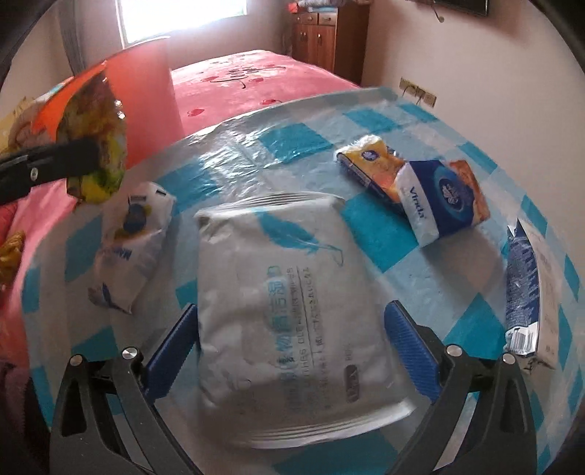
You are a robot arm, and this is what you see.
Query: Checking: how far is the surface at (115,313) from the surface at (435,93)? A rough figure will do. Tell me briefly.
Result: About 166 cm, straight-line.
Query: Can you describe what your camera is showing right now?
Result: My gripper is over a table with a blue and white checked cover, with a large white plastic packet between its fingers and several smaller packets around it.
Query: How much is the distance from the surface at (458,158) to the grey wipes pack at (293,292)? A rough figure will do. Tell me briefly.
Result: Around 25 cm.
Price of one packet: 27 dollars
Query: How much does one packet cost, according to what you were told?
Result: One packet costs 27 dollars.
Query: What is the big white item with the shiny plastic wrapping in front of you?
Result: A plastic-wrapped packet, perhaps wipes
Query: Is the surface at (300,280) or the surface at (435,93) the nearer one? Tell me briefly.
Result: The surface at (300,280) is closest.
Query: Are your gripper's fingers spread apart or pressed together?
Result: Spread apart
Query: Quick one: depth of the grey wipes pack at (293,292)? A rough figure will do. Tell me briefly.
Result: It's 9 cm away.
